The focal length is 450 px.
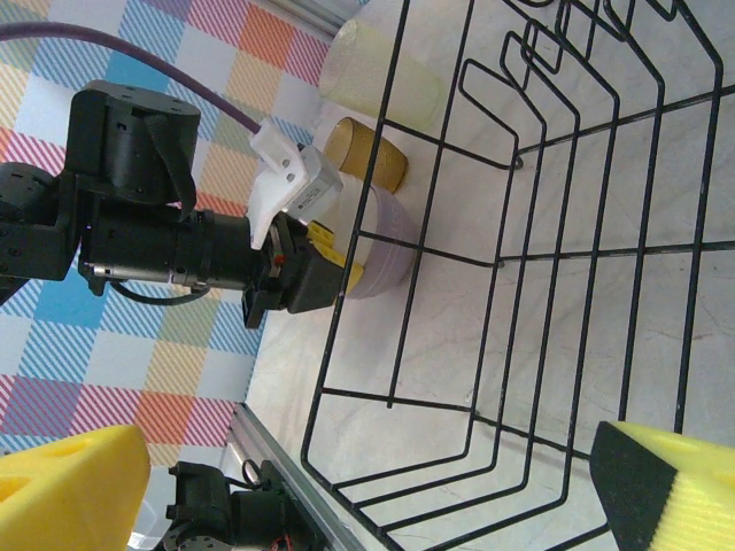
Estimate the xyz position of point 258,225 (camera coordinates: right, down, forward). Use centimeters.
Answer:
(-7.2, -3.6, 31.5)

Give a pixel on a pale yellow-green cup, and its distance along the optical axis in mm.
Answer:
[373, 75], 427 mm

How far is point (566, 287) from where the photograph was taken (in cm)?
29.1

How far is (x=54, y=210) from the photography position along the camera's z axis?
0.932 ft

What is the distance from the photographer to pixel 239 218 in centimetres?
34.0

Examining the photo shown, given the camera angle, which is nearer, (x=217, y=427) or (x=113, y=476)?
(x=113, y=476)

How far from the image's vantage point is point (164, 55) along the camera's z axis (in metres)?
0.737

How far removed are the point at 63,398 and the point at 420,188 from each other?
0.634 metres

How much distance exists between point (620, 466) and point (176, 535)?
19.01 inches

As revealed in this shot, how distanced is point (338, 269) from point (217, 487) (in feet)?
1.019

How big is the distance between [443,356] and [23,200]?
1.024ft

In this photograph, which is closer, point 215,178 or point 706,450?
point 706,450

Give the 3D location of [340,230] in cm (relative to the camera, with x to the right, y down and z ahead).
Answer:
(-1.8, -4.0, 38.2)

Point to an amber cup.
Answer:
(363, 155)

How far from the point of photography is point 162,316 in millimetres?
754

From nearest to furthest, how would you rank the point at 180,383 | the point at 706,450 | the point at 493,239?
1. the point at 706,450
2. the point at 493,239
3. the point at 180,383

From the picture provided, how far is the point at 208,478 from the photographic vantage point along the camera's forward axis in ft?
1.637

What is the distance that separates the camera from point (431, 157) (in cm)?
46.4

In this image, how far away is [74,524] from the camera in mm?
72
